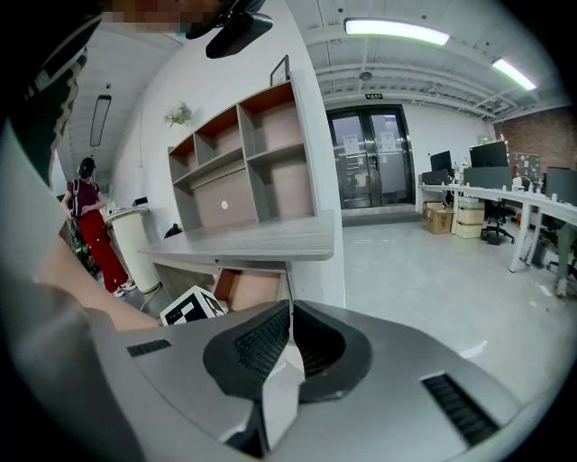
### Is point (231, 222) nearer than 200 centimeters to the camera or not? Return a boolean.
true

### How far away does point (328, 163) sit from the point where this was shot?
65.1 centimeters

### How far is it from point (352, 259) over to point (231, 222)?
185.5 centimeters

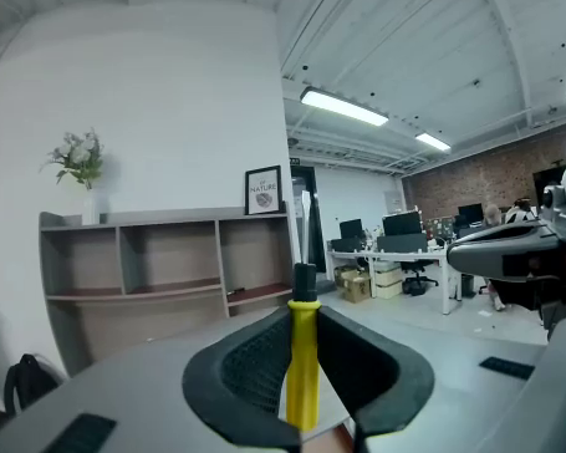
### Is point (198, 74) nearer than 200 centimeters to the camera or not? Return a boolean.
true

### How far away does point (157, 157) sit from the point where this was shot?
78.0 centimeters

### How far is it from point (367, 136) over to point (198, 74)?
404.2 centimeters

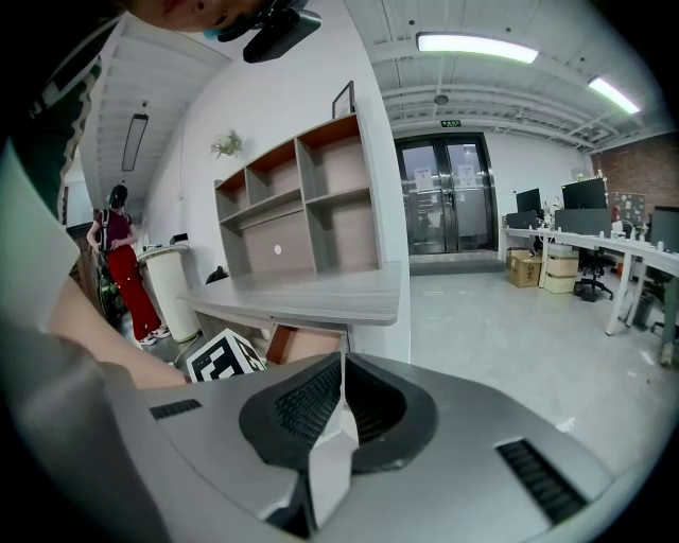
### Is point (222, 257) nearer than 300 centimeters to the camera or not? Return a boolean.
true

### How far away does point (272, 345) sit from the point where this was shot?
44.2 centimeters

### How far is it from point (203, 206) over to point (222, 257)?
59.5 centimeters

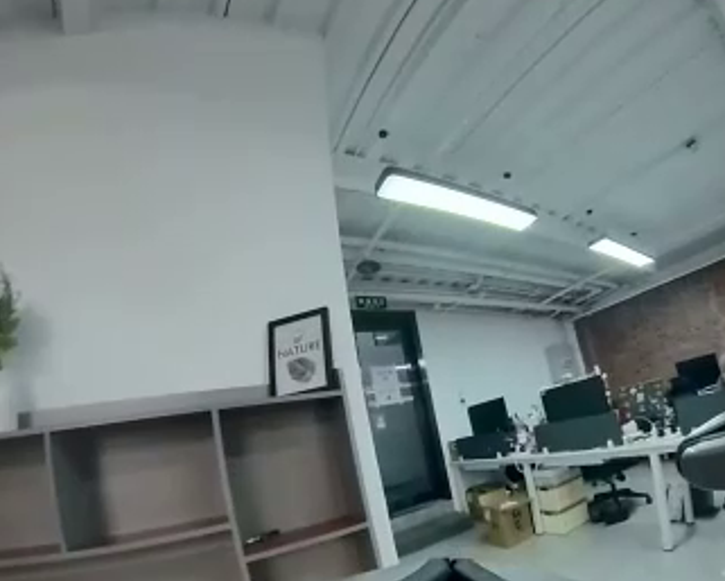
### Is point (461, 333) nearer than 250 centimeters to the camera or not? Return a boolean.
false

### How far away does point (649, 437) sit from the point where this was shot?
188.7 centimeters

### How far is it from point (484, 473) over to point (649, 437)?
285.4 centimeters

